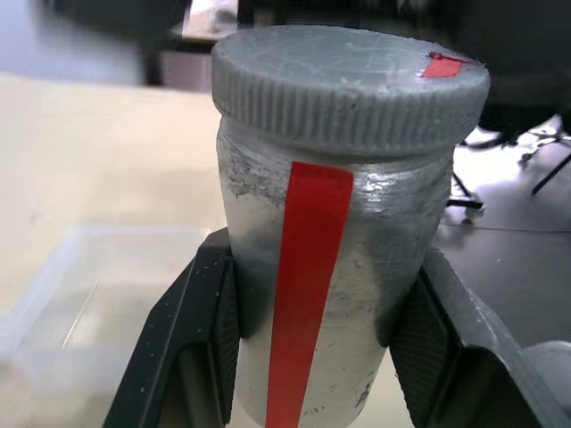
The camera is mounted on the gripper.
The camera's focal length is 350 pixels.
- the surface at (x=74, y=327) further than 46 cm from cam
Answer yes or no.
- No
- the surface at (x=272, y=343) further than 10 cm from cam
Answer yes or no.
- No
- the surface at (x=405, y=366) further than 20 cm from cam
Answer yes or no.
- No
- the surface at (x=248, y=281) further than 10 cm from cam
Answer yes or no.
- No
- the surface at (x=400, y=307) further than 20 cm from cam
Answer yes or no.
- No
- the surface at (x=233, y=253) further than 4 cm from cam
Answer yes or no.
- Yes
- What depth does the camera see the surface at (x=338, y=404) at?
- 8.6 cm
